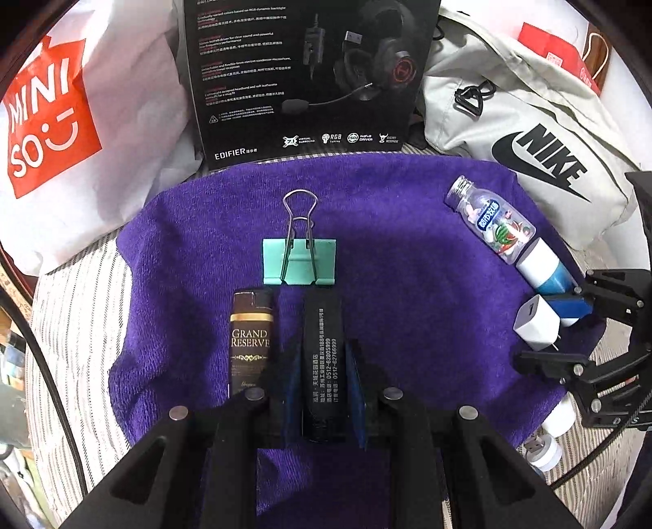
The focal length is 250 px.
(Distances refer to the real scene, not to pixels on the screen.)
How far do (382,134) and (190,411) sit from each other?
10.85 inches

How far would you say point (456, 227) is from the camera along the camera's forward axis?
7.28 inches

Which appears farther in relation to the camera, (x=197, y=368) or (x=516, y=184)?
(x=516, y=184)

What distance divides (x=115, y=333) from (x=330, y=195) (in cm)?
18.4

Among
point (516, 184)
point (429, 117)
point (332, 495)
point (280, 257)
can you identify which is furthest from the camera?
point (429, 117)

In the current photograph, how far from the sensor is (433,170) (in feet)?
0.614

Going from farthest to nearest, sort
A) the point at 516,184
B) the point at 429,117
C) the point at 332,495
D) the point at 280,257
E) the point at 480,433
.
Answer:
the point at 429,117
the point at 516,184
the point at 280,257
the point at 332,495
the point at 480,433

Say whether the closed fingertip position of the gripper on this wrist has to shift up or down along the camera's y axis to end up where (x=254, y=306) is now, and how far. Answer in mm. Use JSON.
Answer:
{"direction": "up", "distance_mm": 22}

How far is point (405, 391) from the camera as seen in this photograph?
0.256 feet

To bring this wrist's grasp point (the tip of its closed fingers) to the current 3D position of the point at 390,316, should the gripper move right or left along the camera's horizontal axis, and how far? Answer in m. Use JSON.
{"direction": "right", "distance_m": 0.040}

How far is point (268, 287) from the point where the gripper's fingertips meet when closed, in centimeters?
4.5

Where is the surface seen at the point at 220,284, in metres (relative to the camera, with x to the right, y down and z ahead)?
(-0.060, 0.001, 0.140)

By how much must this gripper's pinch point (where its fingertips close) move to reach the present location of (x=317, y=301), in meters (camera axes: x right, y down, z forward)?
(-0.002, -0.025, 0.002)

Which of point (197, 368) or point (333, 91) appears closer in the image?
point (197, 368)

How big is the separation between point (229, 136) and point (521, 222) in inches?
10.13

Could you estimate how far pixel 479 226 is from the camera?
17.2 cm

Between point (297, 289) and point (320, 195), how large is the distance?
0.241 ft

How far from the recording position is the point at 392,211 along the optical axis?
18.4cm

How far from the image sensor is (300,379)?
4.24 inches

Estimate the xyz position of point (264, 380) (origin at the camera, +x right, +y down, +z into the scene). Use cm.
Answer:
(-2.2, 3.7, 8.9)

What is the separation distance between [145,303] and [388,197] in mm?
182

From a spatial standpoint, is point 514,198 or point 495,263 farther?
point 514,198

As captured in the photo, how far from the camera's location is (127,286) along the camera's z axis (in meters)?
0.143

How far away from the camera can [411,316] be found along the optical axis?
14.2cm

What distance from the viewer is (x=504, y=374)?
0.125 m

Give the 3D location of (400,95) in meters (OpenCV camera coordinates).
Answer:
(0.077, -0.183, 0.185)

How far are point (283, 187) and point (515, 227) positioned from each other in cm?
18.3
